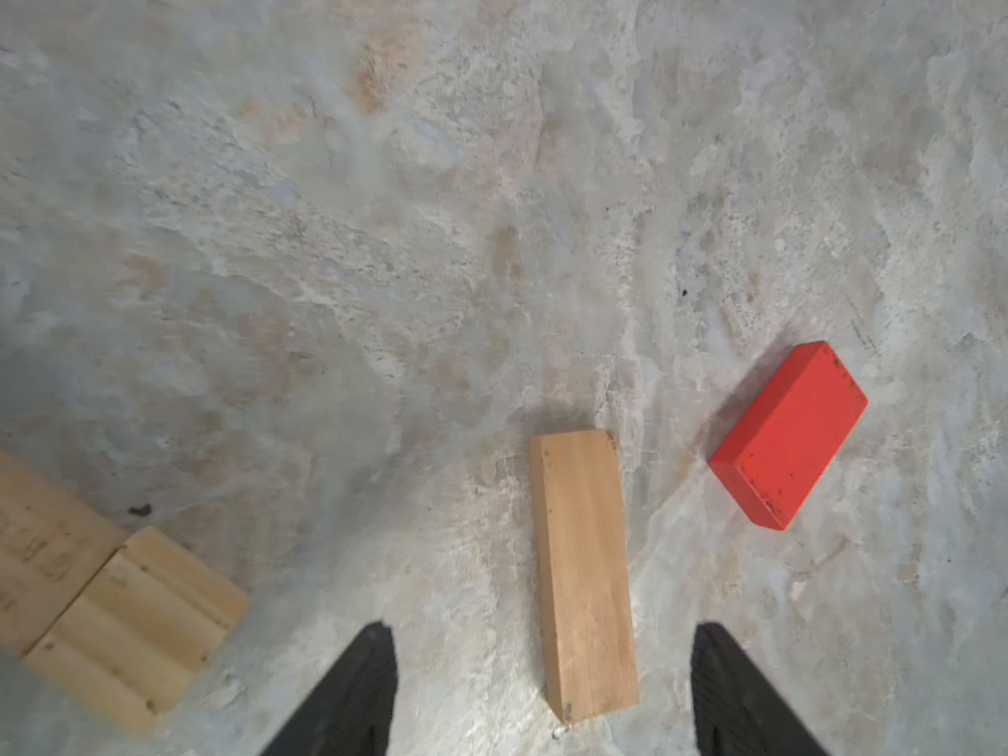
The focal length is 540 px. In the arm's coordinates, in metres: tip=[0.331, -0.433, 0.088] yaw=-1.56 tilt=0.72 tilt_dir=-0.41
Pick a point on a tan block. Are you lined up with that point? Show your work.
Tan block: pixel (584, 573)
Where the gripper would land if lowered straight down: (466, 561)
Offset right in the image ≈ 0.033 m
Offset up in the image ≈ -0.002 m
Image right, in the arm's axes = (cos(yaw), sin(yaw)) = (cos(-1.56), sin(-1.56)) = (0.011, -1.000)
Image up, in the arm's axes = (-sin(yaw), cos(yaw)) = (1.000, 0.011)
Move = offset right × image right + offset up × image up = 0.033 × (0.011, -1.000) + (-0.002) × (1.000, 0.011) = (-0.002, -0.033) m
New position = tip + move = (0.331, -0.433) + (-0.002, -0.033) = (0.329, -0.466) m
Length of the move = √((-0.002)² + (-0.033)²) = 0.033 m
Lined up (within 0.02 m)? 0.033 ≥ 0.02, so no
